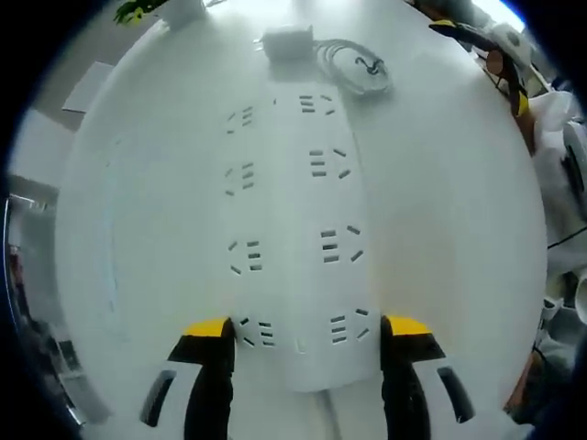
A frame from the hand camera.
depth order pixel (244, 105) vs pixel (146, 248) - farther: pixel (146, 248)
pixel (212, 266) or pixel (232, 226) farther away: pixel (212, 266)
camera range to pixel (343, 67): 5.2 inches
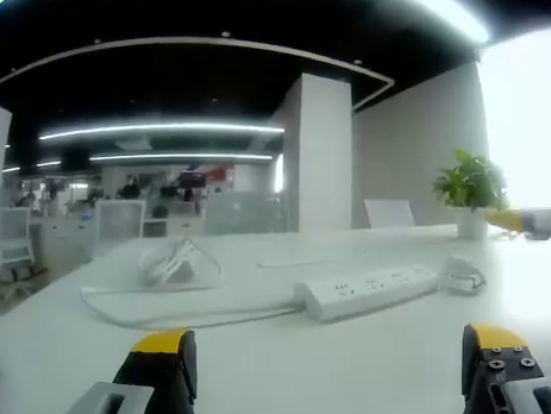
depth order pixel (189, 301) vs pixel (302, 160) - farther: pixel (302, 160)
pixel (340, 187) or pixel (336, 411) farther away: pixel (340, 187)
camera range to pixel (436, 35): 67.9 inches
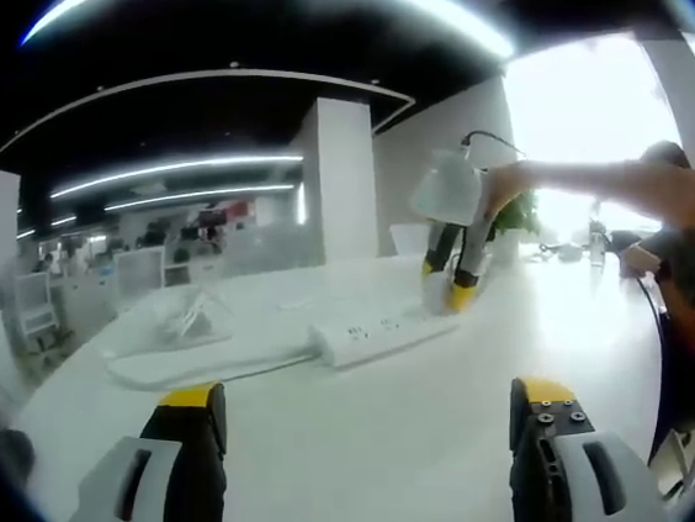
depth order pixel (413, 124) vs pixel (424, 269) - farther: pixel (413, 124)
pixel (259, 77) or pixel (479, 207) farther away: pixel (259, 77)
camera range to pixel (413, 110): 115.7 inches
